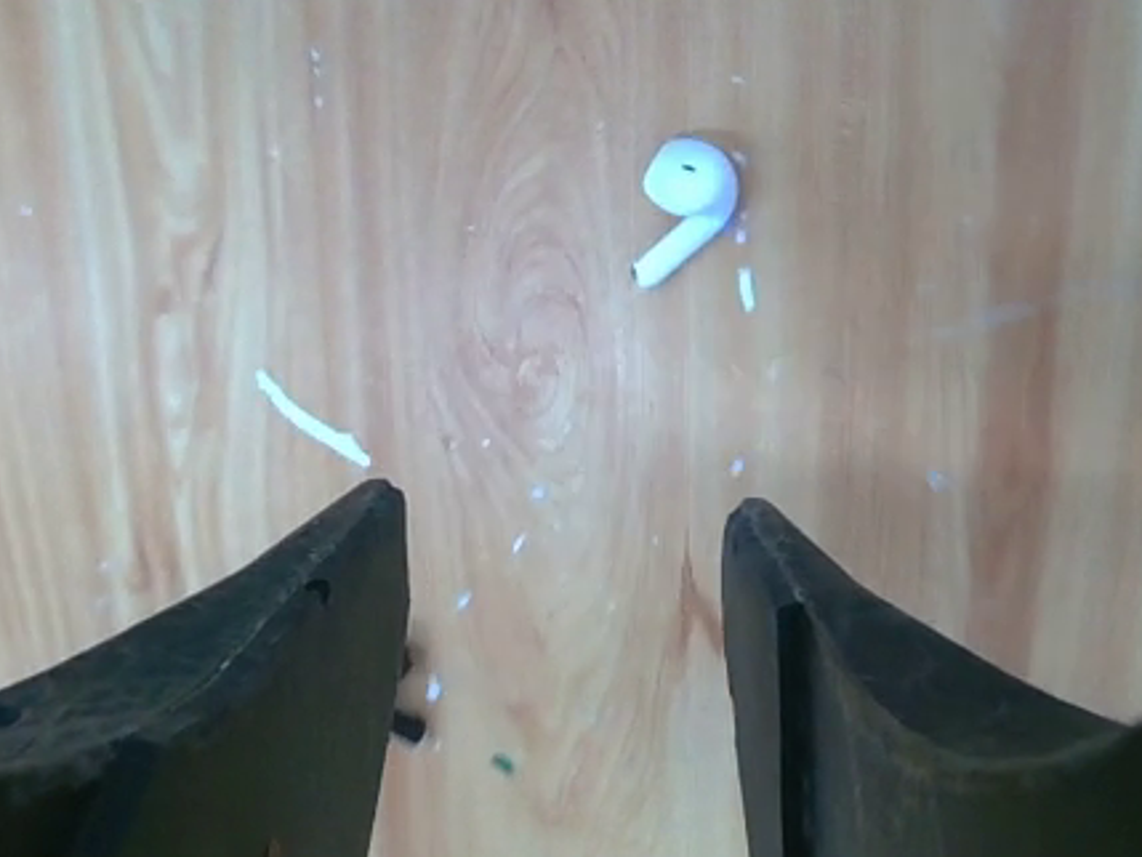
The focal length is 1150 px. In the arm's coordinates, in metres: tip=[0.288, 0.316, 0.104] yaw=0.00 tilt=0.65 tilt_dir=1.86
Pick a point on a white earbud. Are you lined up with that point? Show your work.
White earbud: pixel (690, 171)
Where the gripper would land if lowered straight down: (679, 348)
Offset right in the picture ≈ 0.002 m
Offset up in the picture ≈ 0.037 m
Picture right, in the arm's axes = (cos(yaw), sin(yaw)) = (cos(0.00), sin(0.00)) = (1.000, 0.000)
Picture up, in the arm's axes = (-sin(yaw), cos(yaw)) = (0.000, 1.000)
Move = offset right × picture right + offset up × picture up = 0.002 × (1.000, 0.000) + 0.037 × (0.000, 1.000) = (0.002, 0.037) m
Target = tip + move = (0.288, 0.316) + (0.002, 0.037) = (0.290, 0.353) m
Distance to move = √(0.002² + 0.037²) = 0.037 m
Lined up (within 0.02 m)? 0.037 ≥ 0.02, so no
